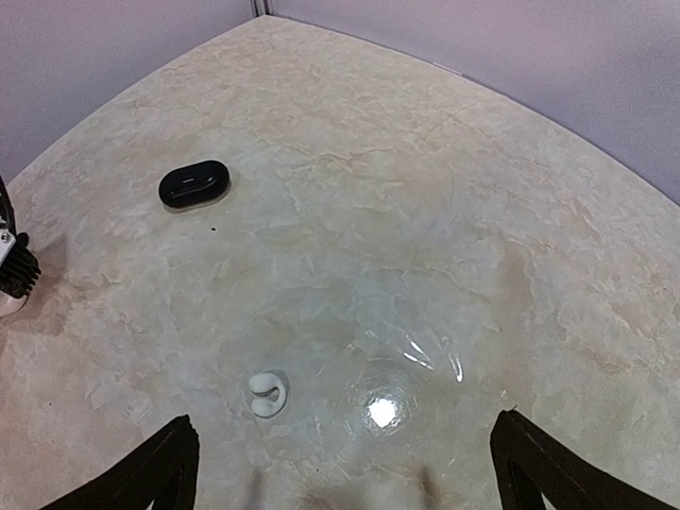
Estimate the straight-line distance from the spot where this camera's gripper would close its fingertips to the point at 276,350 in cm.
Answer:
14.6

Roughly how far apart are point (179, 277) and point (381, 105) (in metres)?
0.266

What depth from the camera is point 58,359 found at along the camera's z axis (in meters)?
0.228

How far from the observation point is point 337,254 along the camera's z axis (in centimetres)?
26.9

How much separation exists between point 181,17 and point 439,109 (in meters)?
0.463

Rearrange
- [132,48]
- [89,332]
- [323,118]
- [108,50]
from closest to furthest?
[89,332] → [323,118] → [108,50] → [132,48]

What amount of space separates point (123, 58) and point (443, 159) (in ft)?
1.687

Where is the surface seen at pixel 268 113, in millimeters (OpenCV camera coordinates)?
(-80, -153, 370)

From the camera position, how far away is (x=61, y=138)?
400 mm

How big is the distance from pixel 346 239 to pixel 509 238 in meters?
0.130

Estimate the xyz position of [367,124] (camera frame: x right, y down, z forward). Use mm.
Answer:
(26, -129, 350)

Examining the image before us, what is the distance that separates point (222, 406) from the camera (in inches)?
8.34

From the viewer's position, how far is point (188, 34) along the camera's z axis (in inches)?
20.16

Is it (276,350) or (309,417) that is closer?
(309,417)

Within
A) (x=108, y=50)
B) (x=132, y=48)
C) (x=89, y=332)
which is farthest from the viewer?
(x=132, y=48)

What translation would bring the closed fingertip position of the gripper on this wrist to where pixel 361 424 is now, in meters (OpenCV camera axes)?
(0.011, 0.051, 0.110)

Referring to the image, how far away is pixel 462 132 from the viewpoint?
338 millimetres

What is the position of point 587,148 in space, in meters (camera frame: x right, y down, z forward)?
(0.270, -0.116, 0.325)

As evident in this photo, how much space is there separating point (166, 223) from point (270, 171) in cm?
10.5

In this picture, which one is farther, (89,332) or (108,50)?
(108,50)

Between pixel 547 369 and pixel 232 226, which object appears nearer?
pixel 547 369

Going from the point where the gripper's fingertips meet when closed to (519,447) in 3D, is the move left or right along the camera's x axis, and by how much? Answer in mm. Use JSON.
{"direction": "right", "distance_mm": 45}

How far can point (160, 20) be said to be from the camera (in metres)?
0.458

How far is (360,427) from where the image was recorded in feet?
0.664

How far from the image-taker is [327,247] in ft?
0.896

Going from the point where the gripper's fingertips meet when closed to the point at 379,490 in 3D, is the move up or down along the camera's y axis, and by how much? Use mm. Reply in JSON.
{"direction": "down", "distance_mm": 86}

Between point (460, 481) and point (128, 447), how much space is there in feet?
0.716
